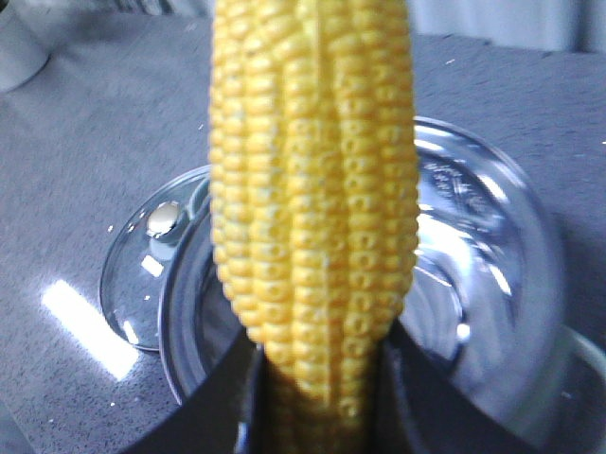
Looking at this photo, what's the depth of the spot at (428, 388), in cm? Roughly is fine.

7cm

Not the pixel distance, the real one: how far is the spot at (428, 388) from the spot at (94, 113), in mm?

809mm

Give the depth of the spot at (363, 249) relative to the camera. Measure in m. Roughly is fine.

0.08m

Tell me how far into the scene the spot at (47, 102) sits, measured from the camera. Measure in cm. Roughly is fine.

85cm

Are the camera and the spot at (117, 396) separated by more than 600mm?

Nope

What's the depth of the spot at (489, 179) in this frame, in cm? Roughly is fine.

27cm

